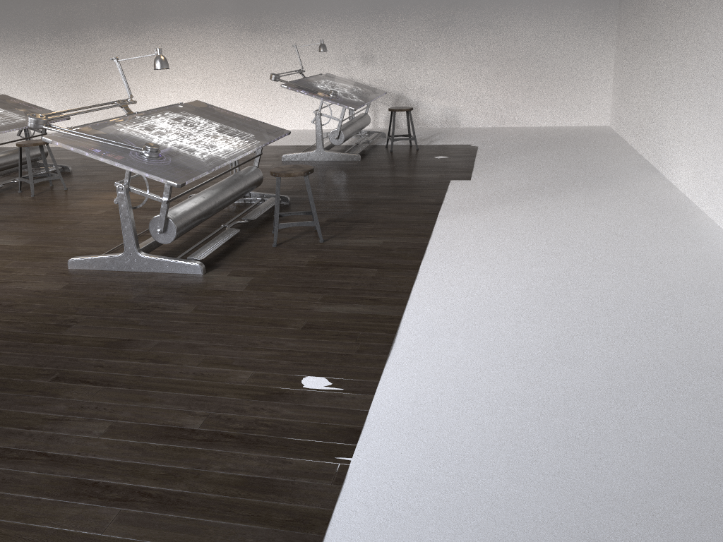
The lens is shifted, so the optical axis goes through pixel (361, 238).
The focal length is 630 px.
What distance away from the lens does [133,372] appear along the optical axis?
9.24ft

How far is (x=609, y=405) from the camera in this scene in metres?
2.42

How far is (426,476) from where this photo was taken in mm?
2080

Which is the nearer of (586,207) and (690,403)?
(690,403)

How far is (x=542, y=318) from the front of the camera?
317 centimetres

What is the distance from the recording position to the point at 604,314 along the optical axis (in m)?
3.19

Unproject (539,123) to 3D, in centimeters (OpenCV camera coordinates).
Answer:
(266, -172, 935)

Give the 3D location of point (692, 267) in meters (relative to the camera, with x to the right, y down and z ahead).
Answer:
(1.98, 0.18, 3.74)

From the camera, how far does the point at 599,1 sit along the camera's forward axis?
28.5ft

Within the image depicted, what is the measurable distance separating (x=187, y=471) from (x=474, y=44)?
27.1 feet

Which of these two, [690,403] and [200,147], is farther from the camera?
[200,147]

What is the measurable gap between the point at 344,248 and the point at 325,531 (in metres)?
2.61

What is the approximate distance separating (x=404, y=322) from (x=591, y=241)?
1789 mm

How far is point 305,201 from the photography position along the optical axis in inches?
222

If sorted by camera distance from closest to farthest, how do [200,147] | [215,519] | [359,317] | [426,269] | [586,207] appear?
[215,519]
[359,317]
[426,269]
[200,147]
[586,207]

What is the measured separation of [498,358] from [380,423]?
0.71 m

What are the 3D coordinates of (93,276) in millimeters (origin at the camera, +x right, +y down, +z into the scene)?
(-1725, 249, 4026)

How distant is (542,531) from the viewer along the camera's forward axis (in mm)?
1834

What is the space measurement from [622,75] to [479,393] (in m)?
7.02

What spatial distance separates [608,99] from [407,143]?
310 centimetres

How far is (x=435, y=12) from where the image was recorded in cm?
918

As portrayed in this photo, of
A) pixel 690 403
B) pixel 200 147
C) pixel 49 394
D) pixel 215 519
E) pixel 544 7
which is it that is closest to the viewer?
pixel 215 519

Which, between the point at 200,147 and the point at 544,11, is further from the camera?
the point at 544,11
